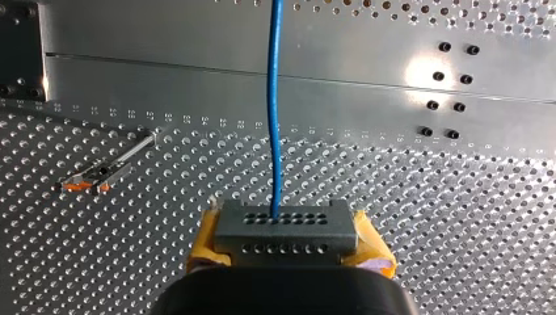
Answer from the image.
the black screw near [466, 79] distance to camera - 420 mm
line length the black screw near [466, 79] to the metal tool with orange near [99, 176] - 372 mm
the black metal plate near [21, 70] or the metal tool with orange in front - The metal tool with orange
